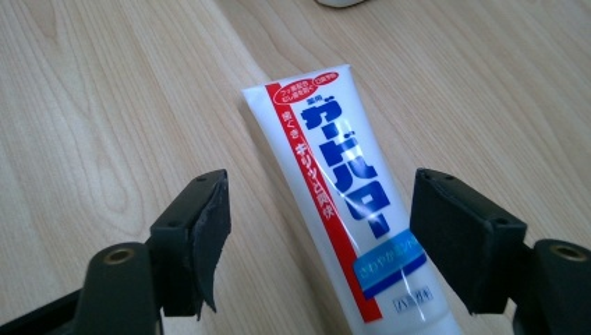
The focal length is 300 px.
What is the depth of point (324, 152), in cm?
13.4
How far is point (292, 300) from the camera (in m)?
0.138
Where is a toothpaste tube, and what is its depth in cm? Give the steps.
Pixel: (335, 203)
Edge pixels: (310, 230), (398, 191)
Apparent size = sqrt((398 - 310)^2 + (230 - 191)^2) = 96 px
Physical size: about 4.0 cm
Depth = focal length * physical size / apparent size = 300 * 4.0 / 96 = 12.5 cm
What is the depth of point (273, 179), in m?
0.155
